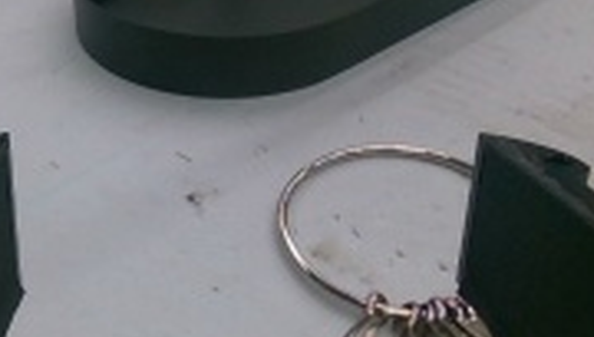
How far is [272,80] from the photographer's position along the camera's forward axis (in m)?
0.314

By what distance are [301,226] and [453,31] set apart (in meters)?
0.167

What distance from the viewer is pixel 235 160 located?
0.281 meters

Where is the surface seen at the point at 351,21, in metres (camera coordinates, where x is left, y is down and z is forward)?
(-0.022, -0.064, 0.322)

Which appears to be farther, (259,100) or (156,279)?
(259,100)

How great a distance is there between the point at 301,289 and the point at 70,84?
0.154 m

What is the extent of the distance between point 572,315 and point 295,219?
0.172 metres

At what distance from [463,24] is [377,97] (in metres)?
0.088

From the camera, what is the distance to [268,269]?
23.8 centimetres

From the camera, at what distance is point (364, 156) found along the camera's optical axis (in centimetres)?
29.0

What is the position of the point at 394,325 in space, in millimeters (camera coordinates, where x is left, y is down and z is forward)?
(-28, 47, 224)

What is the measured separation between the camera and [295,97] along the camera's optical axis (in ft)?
1.046

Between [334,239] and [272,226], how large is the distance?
0.87 inches

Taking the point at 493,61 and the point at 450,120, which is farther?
the point at 493,61

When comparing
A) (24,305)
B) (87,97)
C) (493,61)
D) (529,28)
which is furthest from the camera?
(529,28)

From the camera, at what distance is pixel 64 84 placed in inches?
12.44

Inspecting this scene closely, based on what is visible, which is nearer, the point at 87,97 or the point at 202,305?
the point at 202,305

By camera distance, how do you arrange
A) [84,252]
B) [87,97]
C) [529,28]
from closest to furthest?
1. [84,252]
2. [87,97]
3. [529,28]

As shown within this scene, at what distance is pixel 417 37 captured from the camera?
36.7 cm

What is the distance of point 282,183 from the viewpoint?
0.895 feet

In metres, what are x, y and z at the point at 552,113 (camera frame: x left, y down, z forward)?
(-0.105, -0.023, 0.323)

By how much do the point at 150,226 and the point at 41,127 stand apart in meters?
0.079

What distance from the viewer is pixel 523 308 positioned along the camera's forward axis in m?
0.099
